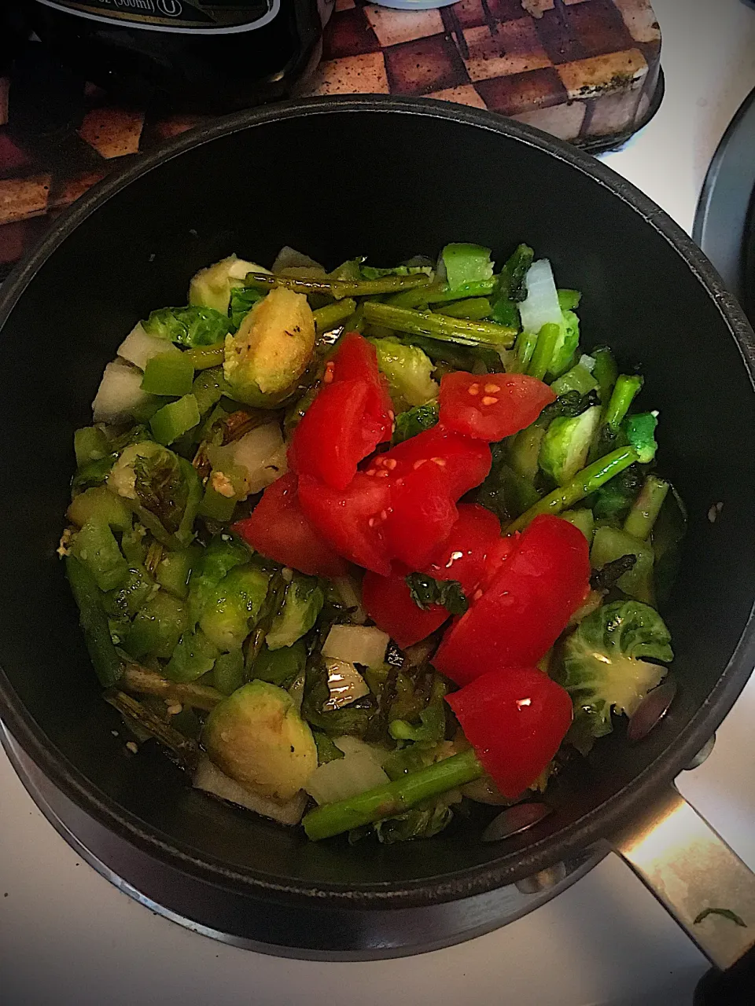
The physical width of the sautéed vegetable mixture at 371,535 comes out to 159 mm.
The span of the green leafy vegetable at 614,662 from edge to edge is 26 mm.
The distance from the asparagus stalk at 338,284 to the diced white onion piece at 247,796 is 144 mm.
